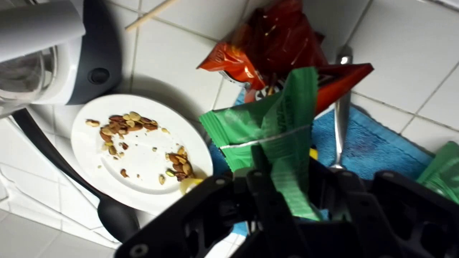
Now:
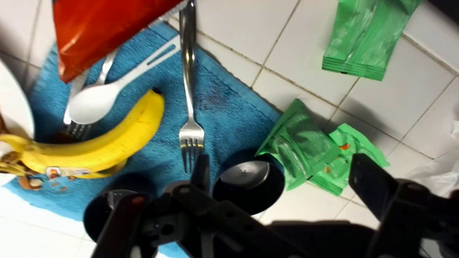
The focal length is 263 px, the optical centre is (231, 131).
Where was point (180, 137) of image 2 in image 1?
hidden
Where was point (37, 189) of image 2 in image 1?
hidden
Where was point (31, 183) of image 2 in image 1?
hidden
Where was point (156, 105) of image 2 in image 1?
hidden
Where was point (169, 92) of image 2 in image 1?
[319, 143]
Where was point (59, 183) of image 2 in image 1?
hidden
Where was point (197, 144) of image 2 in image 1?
hidden
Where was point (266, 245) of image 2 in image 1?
on the gripper
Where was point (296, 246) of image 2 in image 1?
on the gripper
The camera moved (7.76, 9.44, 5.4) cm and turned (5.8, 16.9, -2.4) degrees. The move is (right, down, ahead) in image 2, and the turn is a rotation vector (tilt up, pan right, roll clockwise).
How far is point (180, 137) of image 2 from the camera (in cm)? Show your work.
Match in image 1: hidden, so can't triangulate
Estimated depth ≈ 31.5 cm
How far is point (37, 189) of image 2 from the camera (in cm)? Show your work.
Match in image 1: hidden, so can't triangulate
Estimated depth ≈ 33.0 cm
